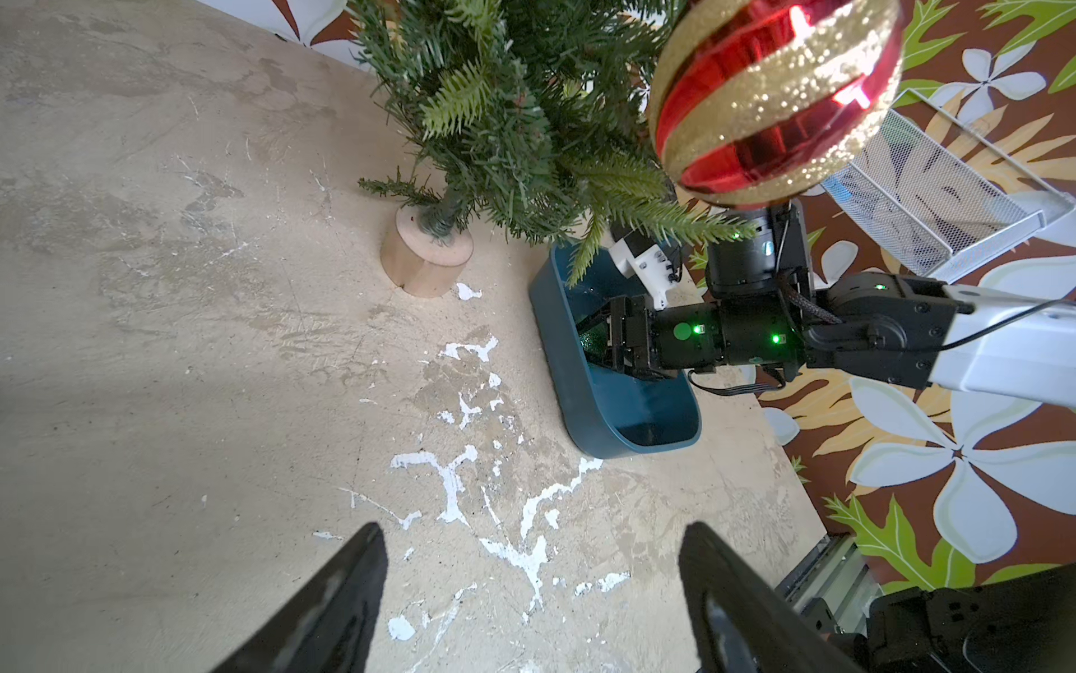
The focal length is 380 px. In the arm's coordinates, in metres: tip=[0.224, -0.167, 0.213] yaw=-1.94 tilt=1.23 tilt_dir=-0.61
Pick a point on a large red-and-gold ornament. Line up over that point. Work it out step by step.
Large red-and-gold ornament: at (775, 75)
Going straight down, the gripper lands at: (347, 613)
Gap right in the image ~ 0.023 m
Gap up in the image ~ 0.103 m
Image right, in the arm's axes = (cos(yaw), sin(yaw)) = (cos(-1.94), sin(-1.94)) = (-0.361, -0.933)
Image up, in the arm's axes = (-sin(yaw), cos(yaw)) = (0.933, -0.361)
Move = gap right * image right + gap up * image up = 0.023 * (-0.361, -0.933) + 0.103 * (0.933, -0.361) = (0.088, -0.059) m
Goal = tip + move = (0.224, -0.167) + (0.088, -0.059) = (0.312, -0.226) m
Length of the move = sqrt(0.088**2 + (-0.059)**2) = 0.106 m
Lined up before the move (within 0.02 m)? 0.106 >= 0.02, so no
